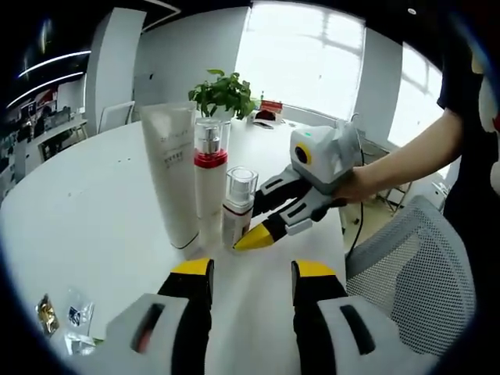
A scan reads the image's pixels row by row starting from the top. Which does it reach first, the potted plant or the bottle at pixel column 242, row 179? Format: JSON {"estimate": "the potted plant"}
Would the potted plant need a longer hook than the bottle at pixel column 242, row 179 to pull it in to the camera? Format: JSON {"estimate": "yes"}
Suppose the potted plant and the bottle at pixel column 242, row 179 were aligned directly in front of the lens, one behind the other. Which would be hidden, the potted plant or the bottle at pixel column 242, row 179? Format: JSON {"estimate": "the potted plant"}
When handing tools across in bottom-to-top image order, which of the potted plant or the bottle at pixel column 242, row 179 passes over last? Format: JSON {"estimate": "the potted plant"}
